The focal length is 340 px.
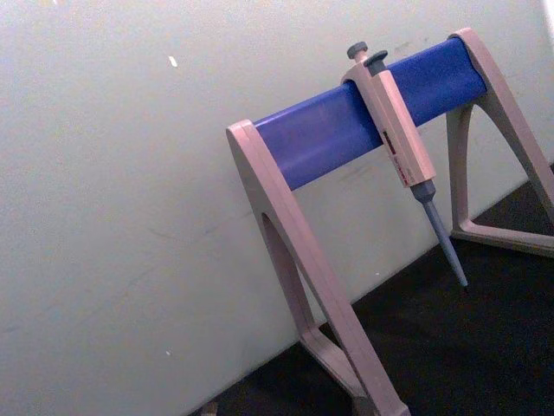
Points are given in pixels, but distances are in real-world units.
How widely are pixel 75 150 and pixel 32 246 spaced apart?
0.104m

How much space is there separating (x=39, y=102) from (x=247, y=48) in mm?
202

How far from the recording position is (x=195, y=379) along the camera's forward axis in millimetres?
416

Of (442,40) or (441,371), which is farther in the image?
(442,40)

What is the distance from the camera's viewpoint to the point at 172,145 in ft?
1.152

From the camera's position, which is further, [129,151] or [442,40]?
[442,40]

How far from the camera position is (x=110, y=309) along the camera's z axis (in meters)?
0.367

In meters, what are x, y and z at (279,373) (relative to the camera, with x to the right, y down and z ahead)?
(0.001, 0.162, 0.321)

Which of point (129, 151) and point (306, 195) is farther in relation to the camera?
point (306, 195)

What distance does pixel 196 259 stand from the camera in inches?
15.15

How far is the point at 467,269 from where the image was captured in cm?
31.3

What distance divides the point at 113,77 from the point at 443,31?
387 millimetres

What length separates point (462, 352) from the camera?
243 mm

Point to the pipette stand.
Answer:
(363, 121)

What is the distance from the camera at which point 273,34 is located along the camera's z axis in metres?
0.359

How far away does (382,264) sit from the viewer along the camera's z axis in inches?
17.79

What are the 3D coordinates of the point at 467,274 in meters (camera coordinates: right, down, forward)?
(0.172, 0.065, 0.308)

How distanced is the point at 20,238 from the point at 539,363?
0.436 m
